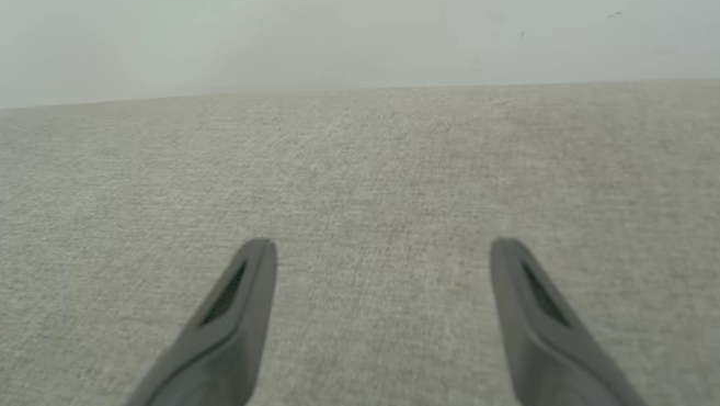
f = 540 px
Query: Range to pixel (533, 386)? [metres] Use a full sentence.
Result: Along the camera's viewing axis, pixel (533, 386) is 0.083 m out.
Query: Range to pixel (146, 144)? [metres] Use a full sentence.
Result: Along the camera's viewing axis, pixel (146, 144) is 0.277 m out.
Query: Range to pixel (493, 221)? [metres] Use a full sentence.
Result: Along the camera's viewing axis, pixel (493, 221) is 0.170 m out.
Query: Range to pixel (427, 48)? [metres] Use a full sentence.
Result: Along the camera's viewing axis, pixel (427, 48) is 0.477 m out.
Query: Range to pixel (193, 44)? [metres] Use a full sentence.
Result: Along the camera's viewing axis, pixel (193, 44) is 0.549 m out.
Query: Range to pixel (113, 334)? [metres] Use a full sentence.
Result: Along the camera's viewing axis, pixel (113, 334) is 0.154 m out.
